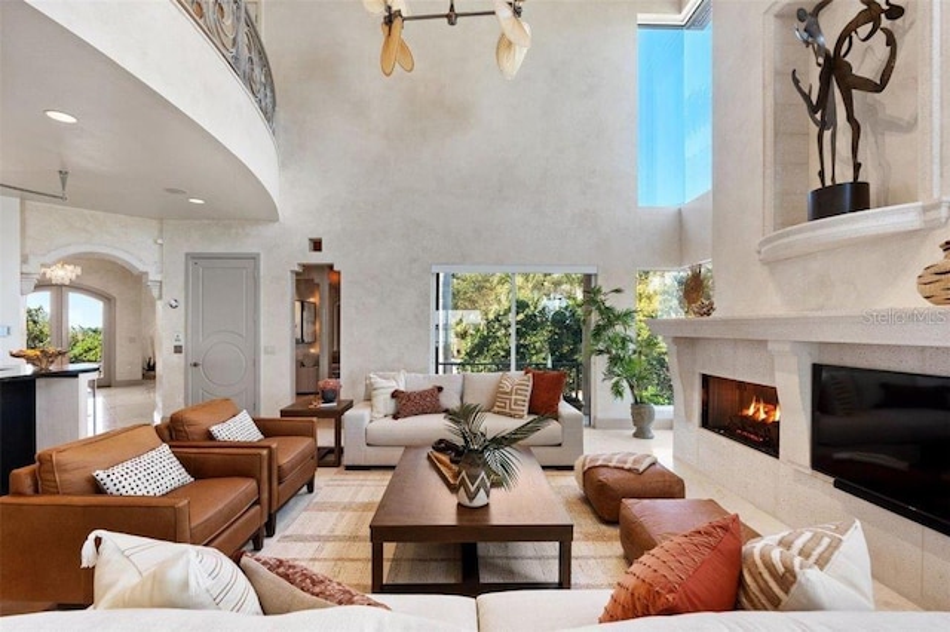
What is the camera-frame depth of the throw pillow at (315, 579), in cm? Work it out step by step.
Edge pixels: (242, 559), (389, 608)
True size across the view ≈ 39.6 cm
Size in the image = √((389 − 242)² + (608 − 559)²) = 155 px
Focal length ≈ 470 px
Depth = focal length × true size ÷ size in the image = 470 × 39.6 ÷ 155 = 120.1 cm
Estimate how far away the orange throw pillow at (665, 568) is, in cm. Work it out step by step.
Edge pixels: (610, 595), (740, 582)
True size across the view ≈ 33.3 cm
Size in the image = √((740 − 610)² + (595 − 582)²) = 131 px
Depth = focal length × true size ÷ size in the image = 470 × 33.3 ÷ 131 = 119.5 cm
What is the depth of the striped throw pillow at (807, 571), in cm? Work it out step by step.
Edge pixels: (742, 566), (871, 566)
True size across the view ≈ 31.5 cm
Size in the image = 871 − 742 = 129 px
Depth = focal length × true size ÷ size in the image = 470 × 31.5 ÷ 129 = 114.8 cm
